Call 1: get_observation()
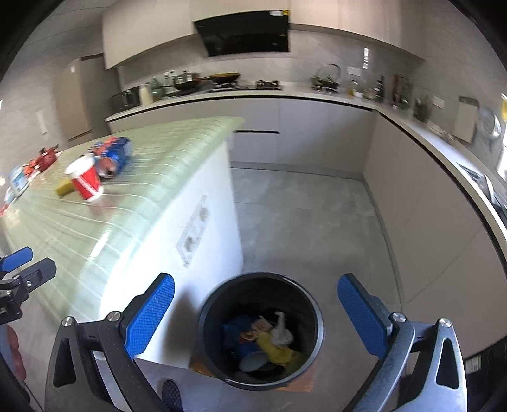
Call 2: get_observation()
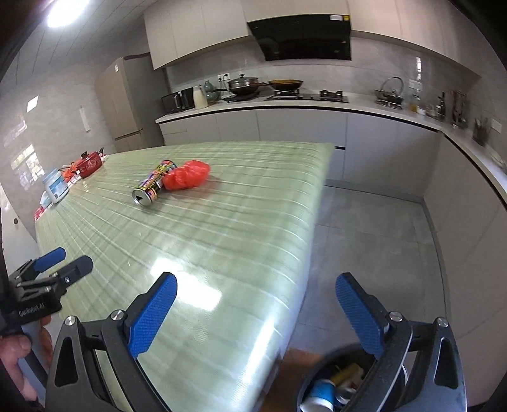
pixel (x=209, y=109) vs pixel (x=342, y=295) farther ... pixel (x=209, y=109)
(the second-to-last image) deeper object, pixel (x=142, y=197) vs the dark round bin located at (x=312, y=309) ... dark round bin located at (x=312, y=309)
